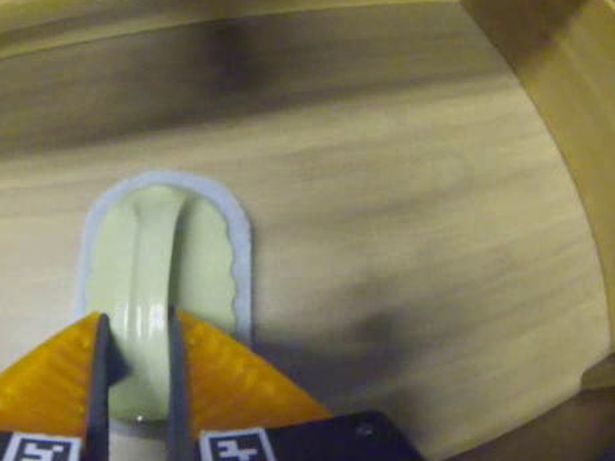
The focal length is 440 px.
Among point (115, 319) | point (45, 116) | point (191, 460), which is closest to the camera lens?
point (191, 460)

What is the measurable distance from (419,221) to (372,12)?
178 millimetres

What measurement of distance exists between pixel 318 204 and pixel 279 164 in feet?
0.109

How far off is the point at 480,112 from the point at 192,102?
0.610 feet

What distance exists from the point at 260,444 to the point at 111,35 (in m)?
0.286

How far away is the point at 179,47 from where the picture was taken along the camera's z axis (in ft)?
0.828

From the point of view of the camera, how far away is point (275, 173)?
0.231 m

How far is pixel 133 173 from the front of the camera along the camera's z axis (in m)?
0.217

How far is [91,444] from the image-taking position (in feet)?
0.231

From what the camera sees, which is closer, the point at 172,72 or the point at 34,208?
the point at 34,208

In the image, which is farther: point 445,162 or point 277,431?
point 445,162

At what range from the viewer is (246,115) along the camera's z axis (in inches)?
9.57

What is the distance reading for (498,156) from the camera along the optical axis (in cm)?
25.5

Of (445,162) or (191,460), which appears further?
(445,162)

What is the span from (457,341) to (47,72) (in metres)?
0.302

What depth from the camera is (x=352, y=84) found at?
261 mm

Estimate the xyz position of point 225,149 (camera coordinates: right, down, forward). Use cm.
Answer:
(-4.4, -5.0, 23.3)

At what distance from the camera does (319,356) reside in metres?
0.194

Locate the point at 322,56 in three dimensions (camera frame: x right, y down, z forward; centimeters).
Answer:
(1.6, -12.5, 26.7)

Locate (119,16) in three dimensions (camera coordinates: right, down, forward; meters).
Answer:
(-0.113, -0.158, 0.234)

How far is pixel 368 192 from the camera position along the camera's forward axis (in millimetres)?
233

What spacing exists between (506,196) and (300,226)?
0.413 ft

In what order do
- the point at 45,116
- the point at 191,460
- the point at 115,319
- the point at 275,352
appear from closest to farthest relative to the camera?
the point at 191,460
the point at 115,319
the point at 275,352
the point at 45,116
